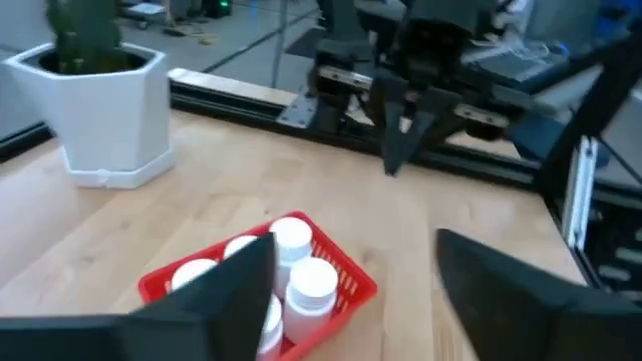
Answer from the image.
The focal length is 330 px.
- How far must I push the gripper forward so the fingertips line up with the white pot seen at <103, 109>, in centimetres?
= 24.2
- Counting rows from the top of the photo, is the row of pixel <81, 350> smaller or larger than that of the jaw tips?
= Larger
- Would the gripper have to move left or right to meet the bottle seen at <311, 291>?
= left
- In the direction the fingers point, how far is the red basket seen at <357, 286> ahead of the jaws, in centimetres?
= 13.3
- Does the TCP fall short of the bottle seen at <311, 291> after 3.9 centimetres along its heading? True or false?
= True
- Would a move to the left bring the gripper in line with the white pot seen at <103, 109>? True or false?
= True
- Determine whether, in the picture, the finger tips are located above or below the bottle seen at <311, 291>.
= Above
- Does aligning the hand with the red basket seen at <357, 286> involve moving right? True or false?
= True
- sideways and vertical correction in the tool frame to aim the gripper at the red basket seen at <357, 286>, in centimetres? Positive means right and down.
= (1.8, 12.0)
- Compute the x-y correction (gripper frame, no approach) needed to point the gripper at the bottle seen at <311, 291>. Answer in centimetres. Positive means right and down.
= (-1.9, 9.6)
